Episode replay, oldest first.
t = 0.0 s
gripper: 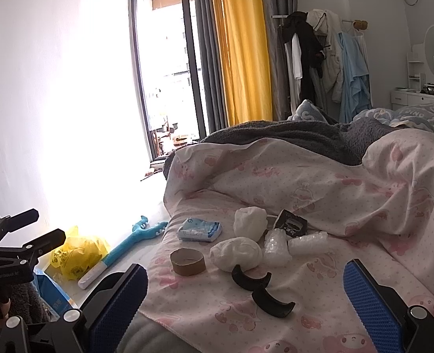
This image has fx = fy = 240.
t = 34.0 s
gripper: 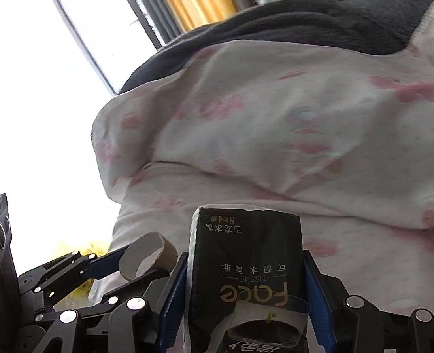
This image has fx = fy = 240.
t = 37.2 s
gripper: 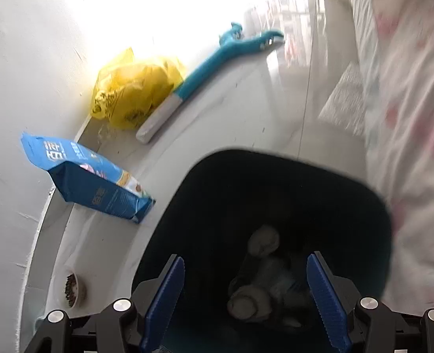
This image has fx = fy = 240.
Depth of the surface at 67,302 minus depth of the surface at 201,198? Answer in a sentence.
The difference in camera distance, the surface at 67,302 minus the surface at 201,198, is 29 cm.

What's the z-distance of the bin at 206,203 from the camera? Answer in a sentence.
The z-distance from the camera to the bin at 206,203 is 29 cm.

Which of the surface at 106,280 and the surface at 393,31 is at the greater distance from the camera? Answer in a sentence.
Looking at the surface at 106,280 and the surface at 393,31, the one further back is the surface at 106,280.

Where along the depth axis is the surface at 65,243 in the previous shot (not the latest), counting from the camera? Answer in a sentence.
Seen from the camera, the surface at 65,243 in the previous shot (not the latest) lies at a depth of 97 cm.

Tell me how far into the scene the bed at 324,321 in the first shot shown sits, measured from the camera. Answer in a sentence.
The range from the camera to the bed at 324,321 in the first shot shown is 22 cm.

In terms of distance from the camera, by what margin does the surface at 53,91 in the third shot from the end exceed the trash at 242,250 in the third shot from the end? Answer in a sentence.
From the viewpoint, the surface at 53,91 in the third shot from the end is farther than the trash at 242,250 in the third shot from the end by approximately 85 cm.

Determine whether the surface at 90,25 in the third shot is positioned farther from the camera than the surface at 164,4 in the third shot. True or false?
False

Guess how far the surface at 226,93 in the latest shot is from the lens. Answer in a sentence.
The surface at 226,93 in the latest shot is at a depth of 74 cm.

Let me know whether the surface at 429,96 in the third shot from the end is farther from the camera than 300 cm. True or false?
False

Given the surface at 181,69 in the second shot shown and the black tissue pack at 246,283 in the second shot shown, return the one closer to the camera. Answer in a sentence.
Of the surface at 181,69 in the second shot shown and the black tissue pack at 246,283 in the second shot shown, the camera is closer to the black tissue pack at 246,283 in the second shot shown.

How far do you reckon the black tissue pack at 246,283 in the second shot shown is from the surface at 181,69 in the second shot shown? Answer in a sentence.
distance from the black tissue pack at 246,283 in the second shot shown to the surface at 181,69 in the second shot shown is roughly 29 cm

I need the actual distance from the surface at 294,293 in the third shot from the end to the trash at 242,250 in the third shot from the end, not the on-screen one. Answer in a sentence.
The vector from the surface at 294,293 in the third shot from the end to the trash at 242,250 in the third shot from the end has a length of 9 cm.

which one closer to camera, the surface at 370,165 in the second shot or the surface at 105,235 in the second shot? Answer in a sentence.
Of the surface at 370,165 in the second shot and the surface at 105,235 in the second shot, the lower depth value goes to the surface at 370,165 in the second shot.

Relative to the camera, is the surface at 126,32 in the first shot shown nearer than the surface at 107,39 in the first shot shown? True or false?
False

